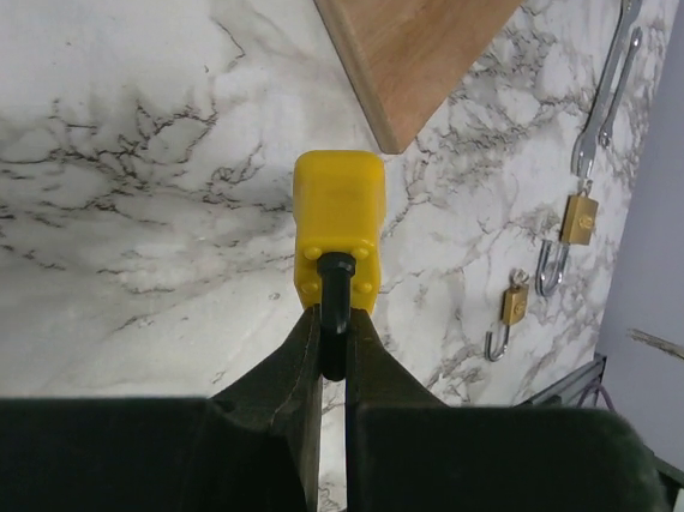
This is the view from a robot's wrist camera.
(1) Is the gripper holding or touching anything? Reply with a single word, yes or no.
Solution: Yes
(2) The spot at [522, 445] or the spot at [491, 137], farther from camera? Return JSON.
Solution: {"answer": "spot at [491, 137]"}
(3) Is the yellow padlock near [340, 224] less than 30 cm from the camera? Return JSON.
Solution: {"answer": true}
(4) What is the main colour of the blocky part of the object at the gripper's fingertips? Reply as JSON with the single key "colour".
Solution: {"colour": "yellow"}
(5) Depth estimate for the spanner near [603, 94], please. Report lengths in centimeters. Return JSON.
Solution: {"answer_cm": 48.7}
(6) Compare the spot at [529, 367] with the spot at [532, 446]: which one is closer to the camera? Return JSON.
Solution: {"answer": "spot at [532, 446]"}
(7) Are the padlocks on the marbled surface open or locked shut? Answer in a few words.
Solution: They are open
